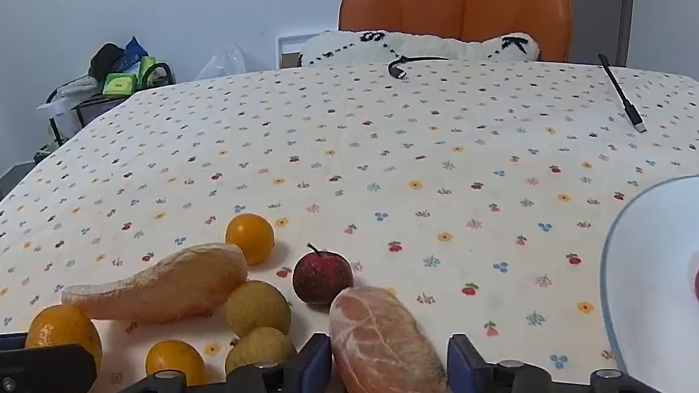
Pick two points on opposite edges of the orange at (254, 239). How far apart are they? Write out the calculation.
True size ~ 2.5 cm
Edge pixels: (232, 219), (269, 253)
Size in pixels = sqrt((269 - 232)**2 + (253 - 219)**2) = 50 px
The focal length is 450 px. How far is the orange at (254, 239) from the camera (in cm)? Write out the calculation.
Depth = focal length * true size / size in pixels = 450 * 2.5 / 50 = 22.5 cm
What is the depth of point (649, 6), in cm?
125.9
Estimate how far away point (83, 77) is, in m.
1.637
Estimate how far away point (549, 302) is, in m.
0.188
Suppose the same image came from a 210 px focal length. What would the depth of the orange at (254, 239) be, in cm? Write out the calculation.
Depth = focal length * true size / size in pixels = 210 * 2.5 / 50 = 10.5 cm
